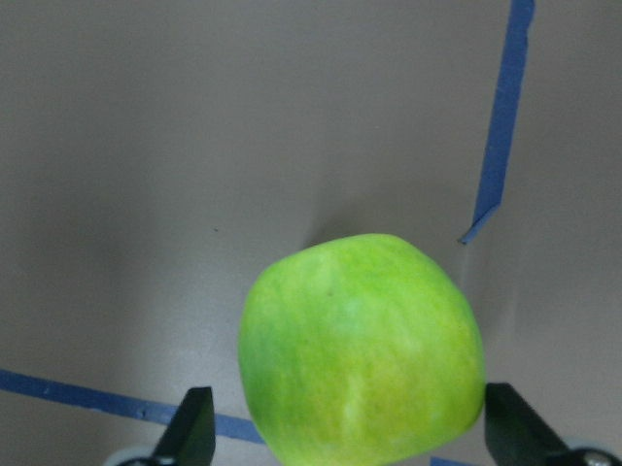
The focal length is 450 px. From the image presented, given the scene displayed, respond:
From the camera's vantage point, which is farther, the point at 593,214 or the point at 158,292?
the point at 158,292

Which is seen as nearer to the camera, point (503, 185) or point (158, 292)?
point (503, 185)

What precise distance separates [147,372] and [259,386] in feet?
0.303

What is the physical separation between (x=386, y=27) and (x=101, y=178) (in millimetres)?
143

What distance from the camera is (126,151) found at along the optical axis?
206 mm

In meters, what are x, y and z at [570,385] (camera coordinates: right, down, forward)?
(0.108, 0.064, 0.188)

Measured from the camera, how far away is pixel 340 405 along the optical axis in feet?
0.425

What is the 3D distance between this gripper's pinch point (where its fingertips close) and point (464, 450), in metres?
0.073

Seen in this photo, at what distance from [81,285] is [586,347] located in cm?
22.5

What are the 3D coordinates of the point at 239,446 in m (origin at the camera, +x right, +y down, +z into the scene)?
(-0.034, 0.098, 0.207)

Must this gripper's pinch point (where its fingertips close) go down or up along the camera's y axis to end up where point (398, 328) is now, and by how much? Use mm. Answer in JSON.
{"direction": "up", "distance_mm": 30}

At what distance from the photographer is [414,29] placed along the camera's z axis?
18.9cm

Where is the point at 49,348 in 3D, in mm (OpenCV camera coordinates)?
(-126, 55, 216)

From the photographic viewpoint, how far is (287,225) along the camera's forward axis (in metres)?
0.199

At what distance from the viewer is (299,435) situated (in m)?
0.134

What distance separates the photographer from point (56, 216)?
0.695 feet

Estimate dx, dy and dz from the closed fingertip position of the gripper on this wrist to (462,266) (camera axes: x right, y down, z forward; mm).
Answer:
(51, -43, 31)

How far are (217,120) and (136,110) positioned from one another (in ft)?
0.125

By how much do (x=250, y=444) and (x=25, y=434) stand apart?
0.113 meters

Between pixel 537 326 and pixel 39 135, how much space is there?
0.239m

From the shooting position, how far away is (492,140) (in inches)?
7.37

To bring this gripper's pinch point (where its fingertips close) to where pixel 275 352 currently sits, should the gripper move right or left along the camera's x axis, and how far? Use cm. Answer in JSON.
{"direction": "left", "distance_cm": 2.3}

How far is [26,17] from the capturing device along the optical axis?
0.209 meters

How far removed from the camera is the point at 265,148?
19.8 centimetres
